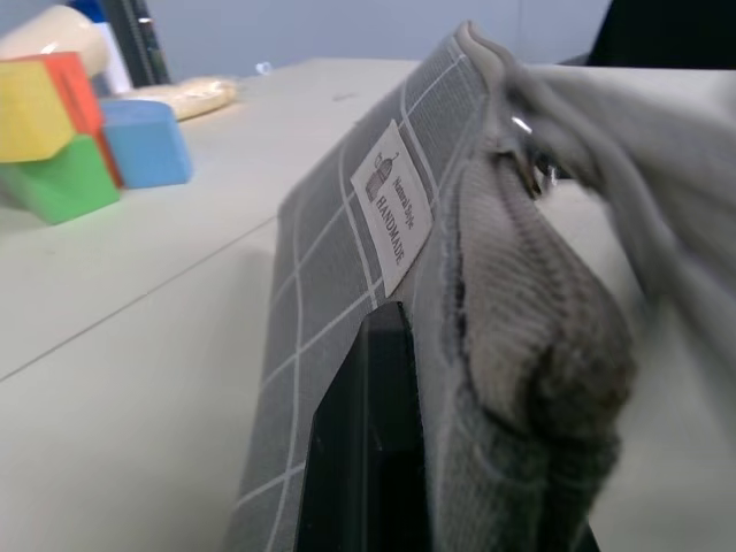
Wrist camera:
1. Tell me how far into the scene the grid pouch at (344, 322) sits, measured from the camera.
~12.5 centimeters
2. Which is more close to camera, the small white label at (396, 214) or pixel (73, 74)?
the small white label at (396, 214)
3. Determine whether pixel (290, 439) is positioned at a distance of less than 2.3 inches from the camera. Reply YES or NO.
NO
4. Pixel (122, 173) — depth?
~35.5 centimeters
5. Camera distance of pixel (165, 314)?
~21.9 centimeters
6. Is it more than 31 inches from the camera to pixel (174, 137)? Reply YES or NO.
NO
